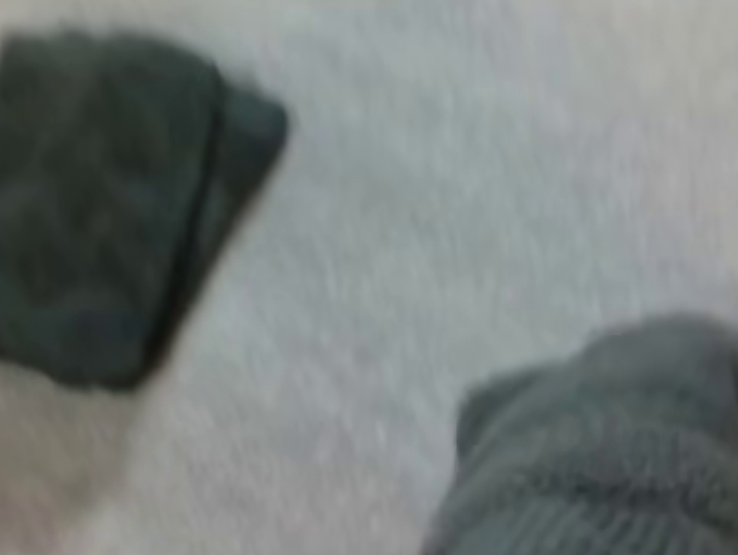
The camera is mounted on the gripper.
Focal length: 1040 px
Prompt: For the point at <306, 516> and the point at <203, 23>, whose distance to the camera is larger?
Response: The point at <203, 23>.

Prompt: How far apart are the point at <203, 23> and the point at <114, 521> in real space, point to point? Roughly is fine.
Response: roughly 0.23 m

Prompt: How far away does the point at <507, 2> sit from the point where this was shot? Roughly is fine.
Response: 0.46 m, roughly.

Prompt: I want to know how far the point at <107, 311> is from the camera. Roughly is fine.
Response: About 0.43 m from the camera.

Prompt: Under 0.7 m from the camera, the point at <431, 7>? True or false?
Response: True

Prompt: How much distance separates the camera from the point at <114, 521>? Roughly is fine.
Response: It's roughly 0.43 m from the lens.

Prompt: Say the depth of the point at <211, 507>. Roughly is fine.
Response: The depth is 0.42 m.

Prompt: How far is the point at <507, 2> from the point at <306, 516>? Roughly is fine.
Response: It's about 0.24 m.

